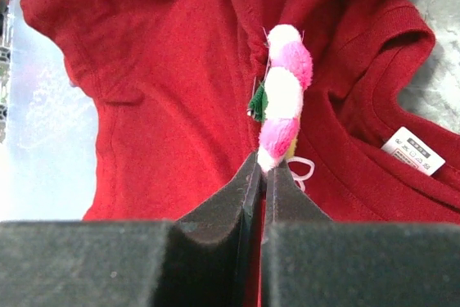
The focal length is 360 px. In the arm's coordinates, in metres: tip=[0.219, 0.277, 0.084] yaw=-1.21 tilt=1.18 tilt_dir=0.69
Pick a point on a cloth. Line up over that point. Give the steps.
Cloth: at (148, 70)
Where the gripper would land: (324, 167)
Offset right in the image ≈ -0.209 m
Offset up in the image ≈ 0.102 m
Image right, in the arm's axes = (cos(yaw), sin(yaw)) = (cos(-1.21), sin(-1.21)) = (0.353, -0.936)
Image up, in the arm's axes = (-sin(yaw), cos(yaw)) = (0.936, 0.353)
Move = offset right × image right + offset up × image up = -0.209 × (0.353, -0.936) + 0.102 × (0.936, 0.353) = (0.022, 0.232) m
Goal = tip + move = (0.219, 0.277) + (0.022, 0.232) = (0.241, 0.509) m
Distance to move = √(0.022² + 0.232²) = 0.233 m
Lined up already (within 0.02 m)? 0.233 ≥ 0.02, so no
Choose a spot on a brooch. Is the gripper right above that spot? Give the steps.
Brooch: at (285, 91)
Where the gripper would land: (324, 167)
Offset right in the image ≈ 0.030 m, ignoring height (the point only appears left of the landing spot because of the viewpoint)
Offset up in the image ≈ 0.020 m
Image right, in the arm's axes = (cos(yaw), sin(yaw)) = (cos(-1.21), sin(-1.21)) = (0.353, -0.936)
Image up, in the arm's axes = (-sin(yaw), cos(yaw)) = (0.936, 0.353)
Move = offset right × image right + offset up × image up = 0.030 × (0.353, -0.936) + 0.020 × (0.936, 0.353) = (0.029, -0.021) m
Goal = tip + move = (0.219, 0.277) + (0.029, -0.021) = (0.248, 0.256) m
Distance to move = √(0.029² + (-0.021)²) = 0.036 m
Lined up (within 0.02 m)? 0.036 ≥ 0.02, so no
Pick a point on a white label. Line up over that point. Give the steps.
White label: at (413, 151)
Where the gripper would land: (324, 167)
Offset right in the image ≈ 0.041 m
Offset up in the image ≈ 0.007 m
Image right, in the arm's axes = (cos(yaw), sin(yaw)) = (cos(-1.21), sin(-1.21)) = (0.353, -0.936)
Image up, in the arm's axes = (-sin(yaw), cos(yaw)) = (0.936, 0.353)
Move = offset right × image right + offset up × image up = 0.041 × (0.353, -0.936) + 0.007 × (0.936, 0.353) = (0.021, -0.036) m
Goal = tip + move = (0.219, 0.277) + (0.021, -0.036) = (0.240, 0.241) m
Distance to move = √(0.021² + (-0.036)²) = 0.042 m
Lined up already (within 0.02 m)? 0.042 ≥ 0.02, so no
